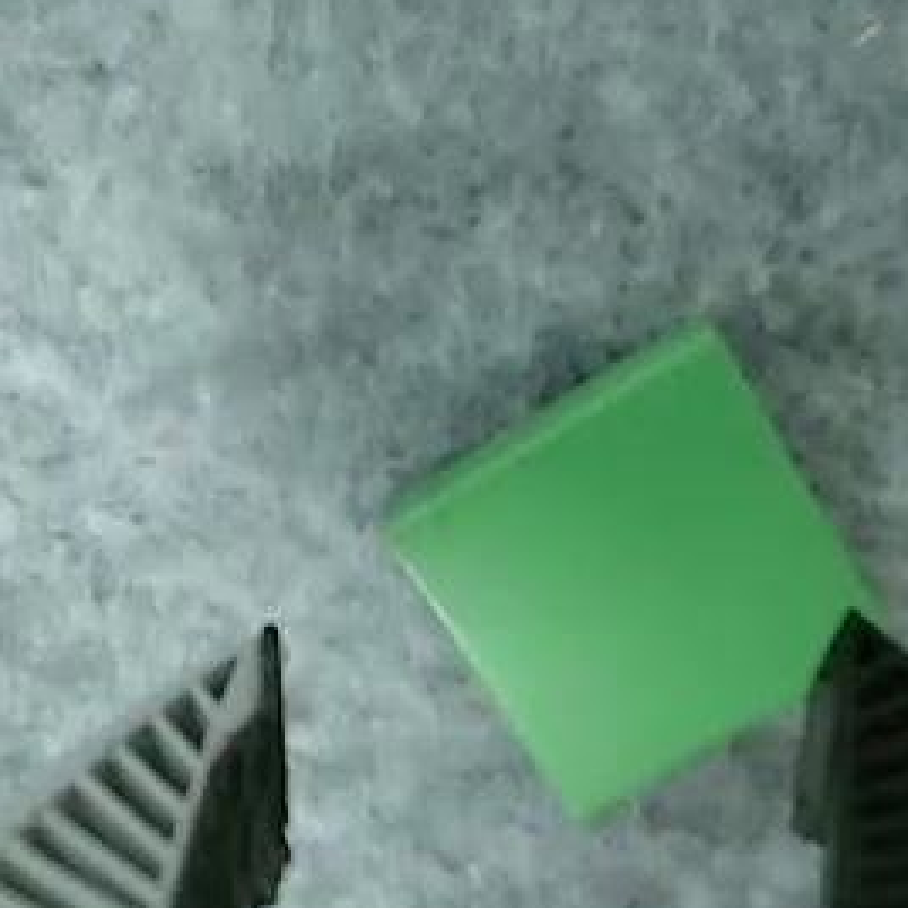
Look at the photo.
The real-world width of the green square is close to 3.5 cm.
The estimated depth of the green square from the camera is 14.0 cm.
